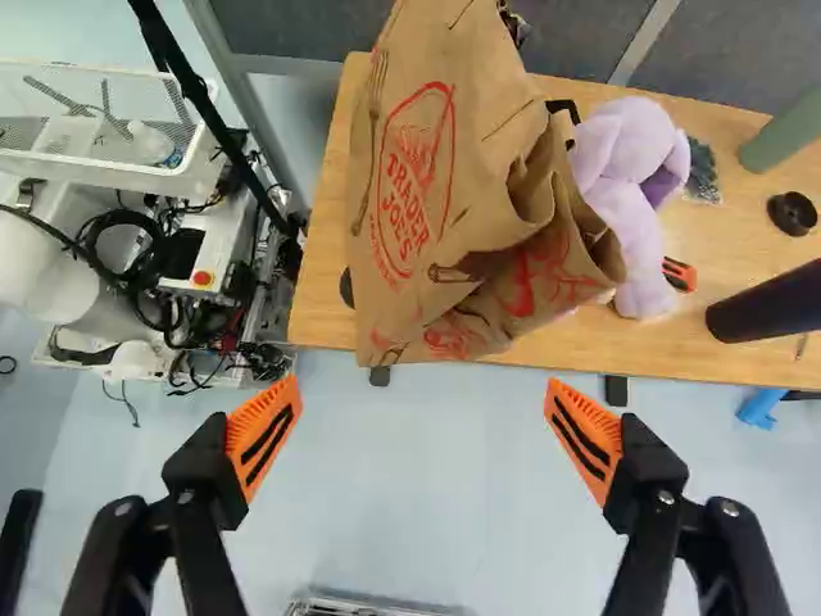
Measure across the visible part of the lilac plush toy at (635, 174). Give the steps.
Physical span ~ 27.2 cm
Endpoints: (613, 102), (674, 296)
Apparent span = sqrt((674 - 613)**2 + (296 - 102)**2) = 203 px
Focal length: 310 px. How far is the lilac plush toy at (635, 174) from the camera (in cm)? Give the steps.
Depth = focal length * physical span / apparent span = 310 * 27.2 / 203 = 41.5 cm
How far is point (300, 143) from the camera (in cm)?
89.1
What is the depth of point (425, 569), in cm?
97.1
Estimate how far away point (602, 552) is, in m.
1.003
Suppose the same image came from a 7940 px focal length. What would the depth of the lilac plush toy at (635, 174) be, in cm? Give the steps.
Depth = focal length * physical span / apparent span = 7940 * 27.2 / 203 = 1063.9 cm
